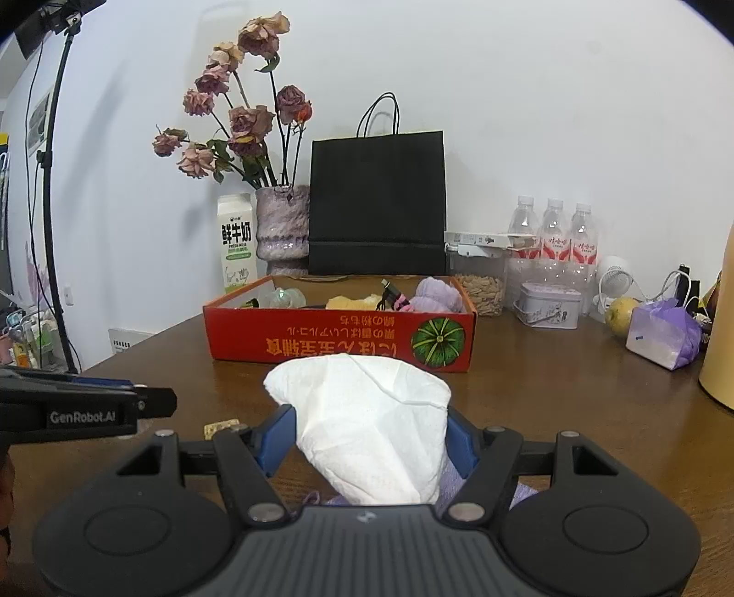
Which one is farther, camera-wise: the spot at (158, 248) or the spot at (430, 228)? the spot at (158, 248)
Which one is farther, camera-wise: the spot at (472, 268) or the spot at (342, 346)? the spot at (472, 268)
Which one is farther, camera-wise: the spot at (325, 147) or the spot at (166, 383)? the spot at (325, 147)
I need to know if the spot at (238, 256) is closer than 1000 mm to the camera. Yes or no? yes
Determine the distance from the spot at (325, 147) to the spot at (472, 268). 349 mm
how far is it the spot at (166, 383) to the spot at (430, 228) 460 mm
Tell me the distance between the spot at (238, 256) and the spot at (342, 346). 372 mm
